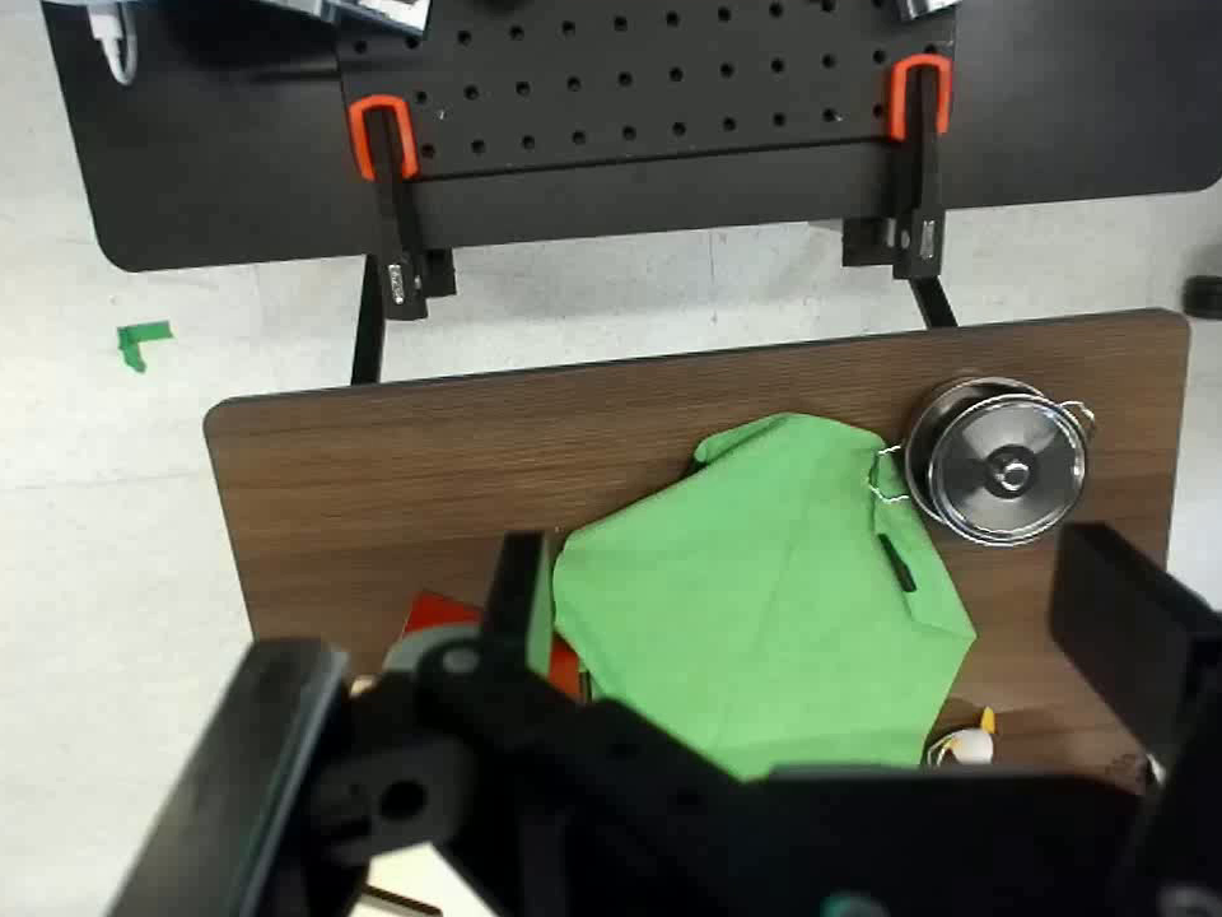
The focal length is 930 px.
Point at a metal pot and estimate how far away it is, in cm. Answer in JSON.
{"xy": [994, 447], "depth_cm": 57.3}
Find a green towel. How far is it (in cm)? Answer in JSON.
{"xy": [740, 622], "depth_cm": 65.2}
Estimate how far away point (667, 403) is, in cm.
59.9
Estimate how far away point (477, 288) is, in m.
1.26
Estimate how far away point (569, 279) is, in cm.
126.1
